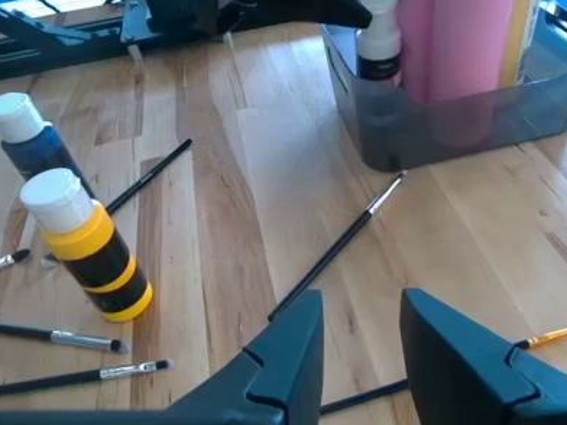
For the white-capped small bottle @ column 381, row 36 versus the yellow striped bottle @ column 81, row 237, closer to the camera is the yellow striped bottle.
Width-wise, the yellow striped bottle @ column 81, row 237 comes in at 3.2 centimeters.
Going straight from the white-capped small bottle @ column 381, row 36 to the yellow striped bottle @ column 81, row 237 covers 23.6 centimeters.
